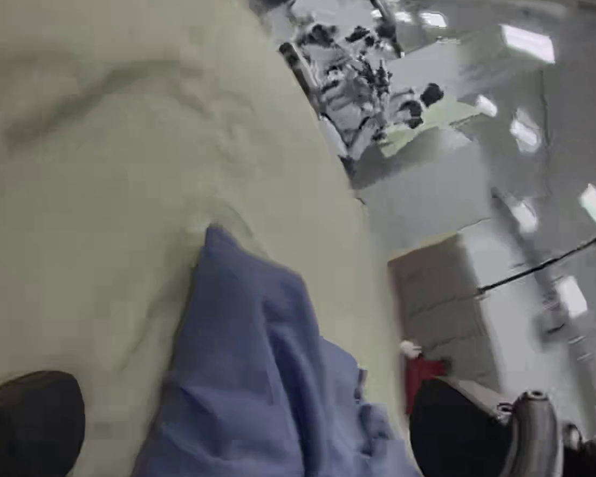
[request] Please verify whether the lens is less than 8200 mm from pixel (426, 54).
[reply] yep
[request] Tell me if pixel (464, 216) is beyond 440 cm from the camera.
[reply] nope
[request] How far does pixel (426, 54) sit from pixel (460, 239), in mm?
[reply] They're about 5217 mm apart.
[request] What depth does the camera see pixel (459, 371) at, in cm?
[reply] It's roughly 91.5 cm from the lens.
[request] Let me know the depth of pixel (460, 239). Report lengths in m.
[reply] I'd estimate 1.308 m.
